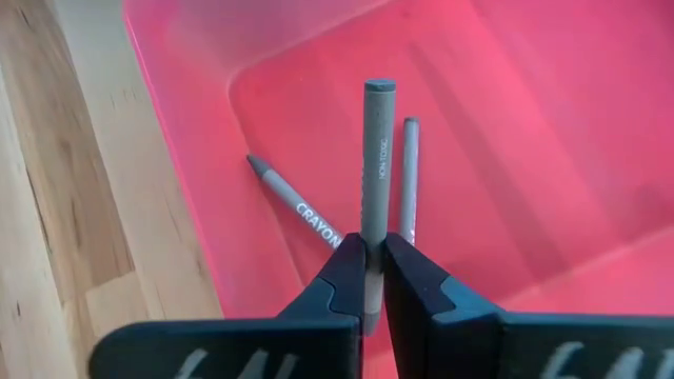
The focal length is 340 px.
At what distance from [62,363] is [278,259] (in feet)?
0.400

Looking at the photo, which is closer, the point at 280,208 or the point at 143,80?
the point at 280,208

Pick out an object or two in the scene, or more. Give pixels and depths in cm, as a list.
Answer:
- grey crayon (376,158): 9.2 cm

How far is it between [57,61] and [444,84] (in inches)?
9.10

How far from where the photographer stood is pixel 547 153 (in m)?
0.166

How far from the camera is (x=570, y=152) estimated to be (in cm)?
16.5

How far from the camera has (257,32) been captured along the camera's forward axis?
0.592 ft

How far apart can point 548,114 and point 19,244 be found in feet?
0.947

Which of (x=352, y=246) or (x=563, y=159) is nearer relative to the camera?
(x=352, y=246)

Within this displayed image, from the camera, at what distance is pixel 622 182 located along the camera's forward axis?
0.523ft

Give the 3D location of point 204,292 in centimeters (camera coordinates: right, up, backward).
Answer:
(-7.0, -5.1, -17.1)

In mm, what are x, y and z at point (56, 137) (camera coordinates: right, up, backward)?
(-167, 31, -197)

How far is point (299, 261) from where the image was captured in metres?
0.169

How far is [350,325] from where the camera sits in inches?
1.43

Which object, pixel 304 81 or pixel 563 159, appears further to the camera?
pixel 304 81

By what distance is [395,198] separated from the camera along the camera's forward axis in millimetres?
169

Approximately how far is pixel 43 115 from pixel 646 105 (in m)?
0.327

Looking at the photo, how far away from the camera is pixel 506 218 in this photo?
0.532 feet
